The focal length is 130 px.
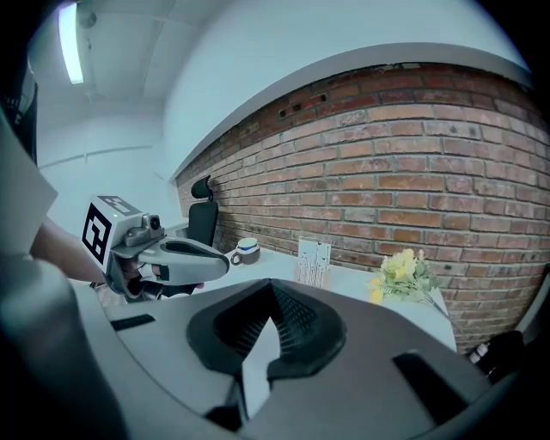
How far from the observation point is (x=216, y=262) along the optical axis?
0.140m

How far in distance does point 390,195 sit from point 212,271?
518mm

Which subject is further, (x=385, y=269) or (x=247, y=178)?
(x=247, y=178)

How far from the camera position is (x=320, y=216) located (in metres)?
0.525

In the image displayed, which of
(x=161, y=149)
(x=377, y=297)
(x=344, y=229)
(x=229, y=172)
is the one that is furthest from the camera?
(x=161, y=149)

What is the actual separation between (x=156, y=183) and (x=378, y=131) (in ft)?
9.184

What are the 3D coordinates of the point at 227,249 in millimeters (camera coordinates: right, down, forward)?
(-438, 304, 1149)

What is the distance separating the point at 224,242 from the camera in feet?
3.762

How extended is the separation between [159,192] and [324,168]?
8.449 feet

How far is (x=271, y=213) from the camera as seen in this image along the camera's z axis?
69.2 centimetres

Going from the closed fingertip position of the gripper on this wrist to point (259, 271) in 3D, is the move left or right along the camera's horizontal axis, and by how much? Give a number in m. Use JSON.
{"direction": "left", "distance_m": 0.045}

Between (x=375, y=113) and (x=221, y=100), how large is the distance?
0.740 metres

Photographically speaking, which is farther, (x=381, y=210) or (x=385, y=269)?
(x=381, y=210)

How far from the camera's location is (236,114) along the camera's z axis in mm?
542

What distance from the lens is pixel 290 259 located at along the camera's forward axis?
49.4 centimetres

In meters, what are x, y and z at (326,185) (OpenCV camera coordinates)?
(0.202, -0.125, 0.480)

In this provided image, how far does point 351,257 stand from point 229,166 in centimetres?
89.9

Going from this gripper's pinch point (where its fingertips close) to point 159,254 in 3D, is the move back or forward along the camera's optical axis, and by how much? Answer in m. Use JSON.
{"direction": "forward", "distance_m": 0.020}

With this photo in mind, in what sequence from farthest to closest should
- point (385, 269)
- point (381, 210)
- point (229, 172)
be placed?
point (229, 172)
point (381, 210)
point (385, 269)

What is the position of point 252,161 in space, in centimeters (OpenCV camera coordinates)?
(-12.6, -31.2, 69.7)

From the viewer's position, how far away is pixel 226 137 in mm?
793

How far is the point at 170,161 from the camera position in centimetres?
145.9

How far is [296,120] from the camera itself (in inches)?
18.95

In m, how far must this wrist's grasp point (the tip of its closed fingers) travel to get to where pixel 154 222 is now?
0.184

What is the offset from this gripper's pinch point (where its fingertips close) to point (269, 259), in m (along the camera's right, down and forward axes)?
(-0.014, 0.120, 0.413)

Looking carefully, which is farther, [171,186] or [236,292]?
[171,186]

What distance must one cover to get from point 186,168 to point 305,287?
1.925 metres
